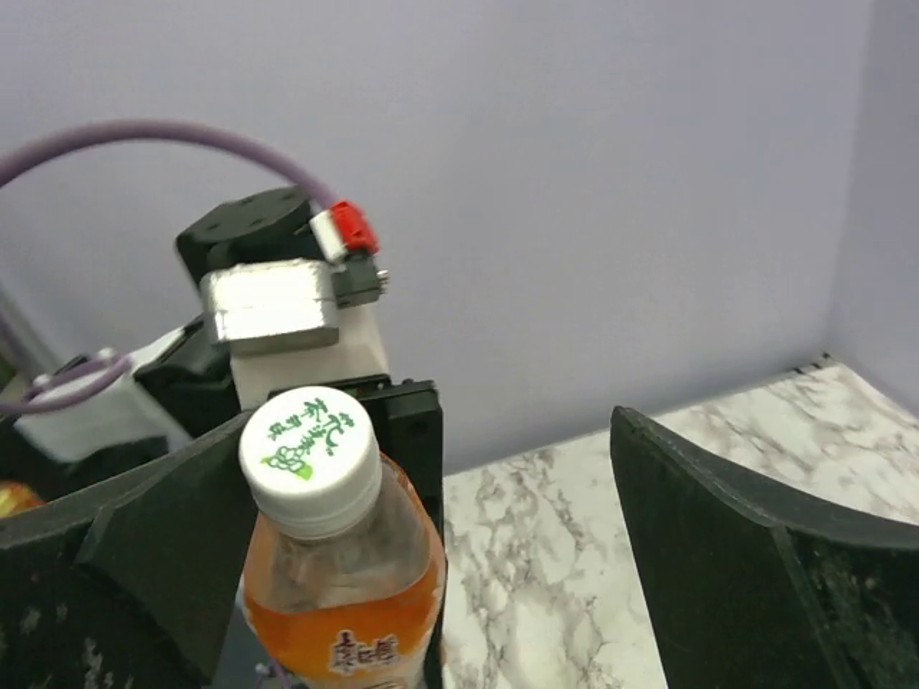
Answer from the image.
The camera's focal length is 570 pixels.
**Question:** Is the cap or is the orange bottle at (342, 574) the farther one from the camera?
**Answer:** The orange bottle

**Question:** Kindly provide the distance between the orange bottle at (342, 574) and the cap at (310, 462). [mm]
**Answer:** 41 mm

**Question:** How wide is the cap where the fingers would close on it? [mm]
**Answer:** 27 mm

